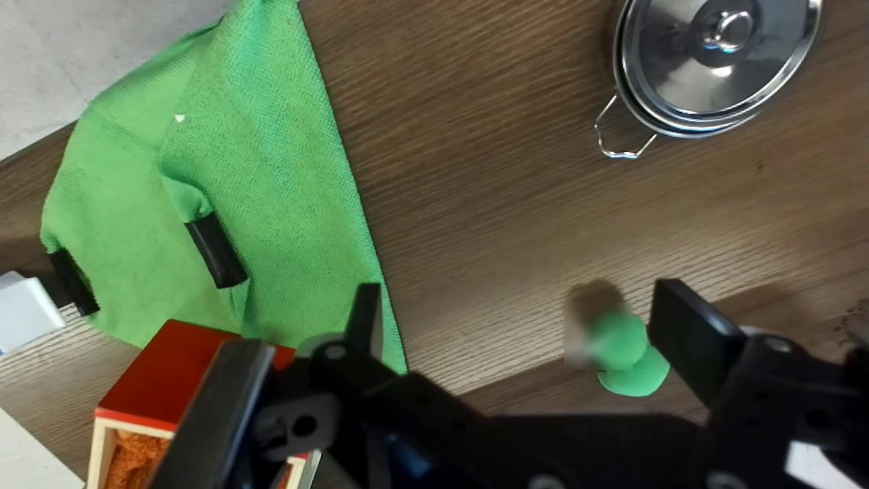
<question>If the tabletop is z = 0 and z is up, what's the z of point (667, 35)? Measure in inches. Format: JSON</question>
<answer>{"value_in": 1.3}</answer>
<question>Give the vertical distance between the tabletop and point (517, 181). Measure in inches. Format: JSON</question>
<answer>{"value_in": 0.0}</answer>
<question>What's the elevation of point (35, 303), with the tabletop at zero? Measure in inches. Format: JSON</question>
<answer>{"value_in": 1.1}</answer>
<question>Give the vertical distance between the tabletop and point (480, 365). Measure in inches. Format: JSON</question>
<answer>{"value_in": 0.0}</answer>
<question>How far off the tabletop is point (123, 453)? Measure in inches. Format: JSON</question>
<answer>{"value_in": 3.4}</answer>
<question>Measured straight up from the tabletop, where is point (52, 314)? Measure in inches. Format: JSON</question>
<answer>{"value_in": 1.0}</answer>
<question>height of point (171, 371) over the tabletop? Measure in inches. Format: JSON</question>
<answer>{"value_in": 2.4}</answer>
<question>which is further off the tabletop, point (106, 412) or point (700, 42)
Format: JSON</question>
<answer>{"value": "point (106, 412)"}</answer>
